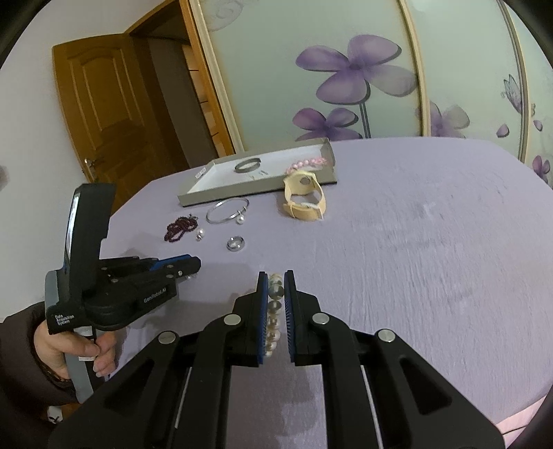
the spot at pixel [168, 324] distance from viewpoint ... 7.1in
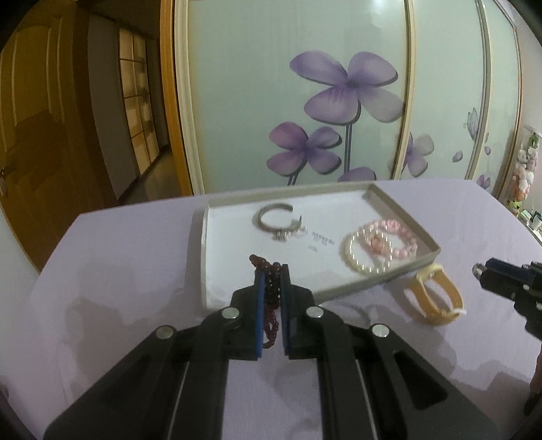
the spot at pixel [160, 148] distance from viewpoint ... 120.4in
